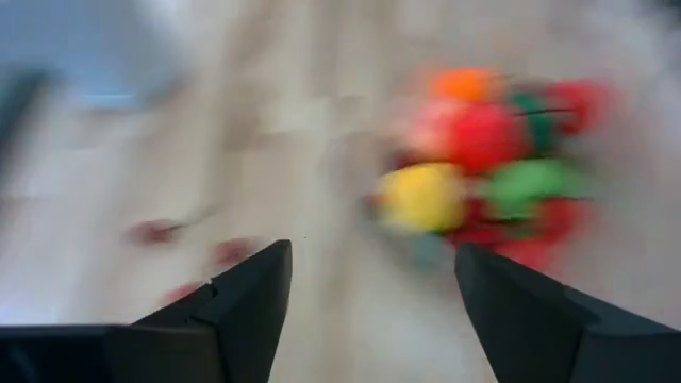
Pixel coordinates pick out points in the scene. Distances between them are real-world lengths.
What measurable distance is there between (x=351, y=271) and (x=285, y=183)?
4.08 inches

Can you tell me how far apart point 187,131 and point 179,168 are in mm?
45

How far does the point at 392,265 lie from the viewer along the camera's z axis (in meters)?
0.29

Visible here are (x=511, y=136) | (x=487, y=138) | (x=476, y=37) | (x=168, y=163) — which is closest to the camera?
(x=487, y=138)

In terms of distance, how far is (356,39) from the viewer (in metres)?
0.41

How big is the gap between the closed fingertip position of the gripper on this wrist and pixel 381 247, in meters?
0.19

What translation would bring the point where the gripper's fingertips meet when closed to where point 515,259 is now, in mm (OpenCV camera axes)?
(113, 27, 135)

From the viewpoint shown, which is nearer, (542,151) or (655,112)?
(542,151)

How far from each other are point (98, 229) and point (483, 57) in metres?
0.43

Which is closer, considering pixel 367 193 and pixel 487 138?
pixel 487 138

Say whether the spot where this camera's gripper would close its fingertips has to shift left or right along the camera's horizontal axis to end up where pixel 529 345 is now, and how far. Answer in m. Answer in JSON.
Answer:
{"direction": "right", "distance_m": 0.029}

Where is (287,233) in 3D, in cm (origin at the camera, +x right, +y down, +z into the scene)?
(-4.8, 3.4, 30.2)

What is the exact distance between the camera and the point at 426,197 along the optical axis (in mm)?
240

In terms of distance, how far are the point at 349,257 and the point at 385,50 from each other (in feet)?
0.82

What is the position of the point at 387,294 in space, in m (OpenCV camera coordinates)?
(0.036, 0.080, 0.277)

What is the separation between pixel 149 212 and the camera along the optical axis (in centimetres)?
31.5

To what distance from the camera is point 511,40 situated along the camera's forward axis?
400 millimetres

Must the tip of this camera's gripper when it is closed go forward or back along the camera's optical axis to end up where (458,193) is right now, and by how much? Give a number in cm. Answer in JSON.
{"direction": "forward", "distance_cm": 14.6}

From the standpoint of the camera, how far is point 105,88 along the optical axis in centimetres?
34.0

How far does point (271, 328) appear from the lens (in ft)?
0.29

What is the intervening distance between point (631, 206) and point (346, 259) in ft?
0.85

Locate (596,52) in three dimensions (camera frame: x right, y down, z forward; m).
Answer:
(0.288, -0.162, 0.388)

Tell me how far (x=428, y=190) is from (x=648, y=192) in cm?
22.8

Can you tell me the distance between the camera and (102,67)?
0.32 meters

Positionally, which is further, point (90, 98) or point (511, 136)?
point (90, 98)

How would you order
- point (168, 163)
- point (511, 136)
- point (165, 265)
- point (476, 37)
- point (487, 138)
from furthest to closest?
point (476, 37) → point (168, 163) → point (165, 265) → point (511, 136) → point (487, 138)

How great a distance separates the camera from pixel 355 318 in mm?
269
